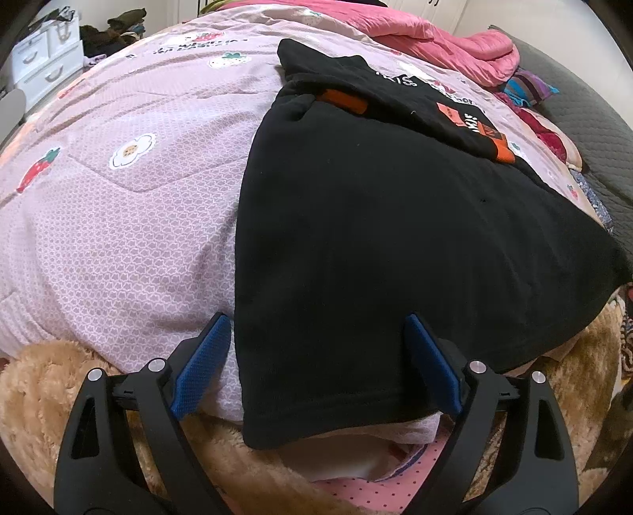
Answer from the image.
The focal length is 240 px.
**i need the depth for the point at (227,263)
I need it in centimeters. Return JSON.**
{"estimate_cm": 10.7}

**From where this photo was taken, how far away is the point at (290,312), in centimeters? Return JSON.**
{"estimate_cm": 9.8}

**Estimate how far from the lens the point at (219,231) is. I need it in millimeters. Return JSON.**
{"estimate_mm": 112}

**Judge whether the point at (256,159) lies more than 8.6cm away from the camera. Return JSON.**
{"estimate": true}

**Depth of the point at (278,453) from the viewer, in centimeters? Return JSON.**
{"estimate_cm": 10.9}

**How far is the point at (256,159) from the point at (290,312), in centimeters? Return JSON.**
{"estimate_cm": 7.7}

